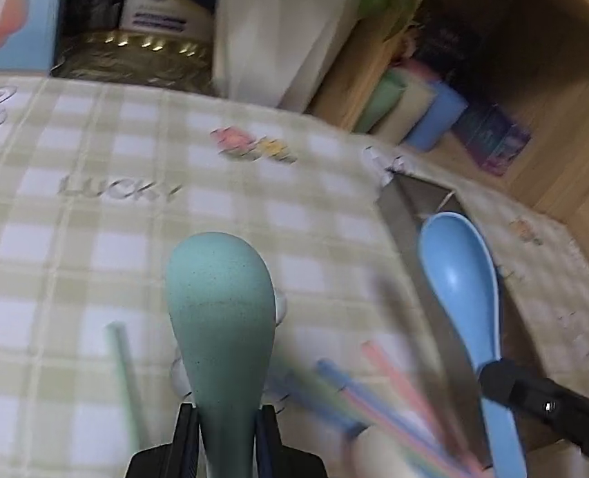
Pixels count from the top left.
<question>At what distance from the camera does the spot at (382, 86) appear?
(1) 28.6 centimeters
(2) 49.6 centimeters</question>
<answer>2</answer>
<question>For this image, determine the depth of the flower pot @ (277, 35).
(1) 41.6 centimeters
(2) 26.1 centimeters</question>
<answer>1</answer>
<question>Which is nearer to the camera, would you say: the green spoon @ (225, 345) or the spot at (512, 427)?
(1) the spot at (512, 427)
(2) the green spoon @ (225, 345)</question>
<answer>2</answer>
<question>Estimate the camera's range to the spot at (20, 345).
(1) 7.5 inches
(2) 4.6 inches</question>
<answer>1</answer>
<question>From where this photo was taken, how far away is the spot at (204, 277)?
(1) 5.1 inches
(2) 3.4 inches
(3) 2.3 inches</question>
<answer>1</answer>
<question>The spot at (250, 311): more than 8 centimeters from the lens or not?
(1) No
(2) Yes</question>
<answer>2</answer>
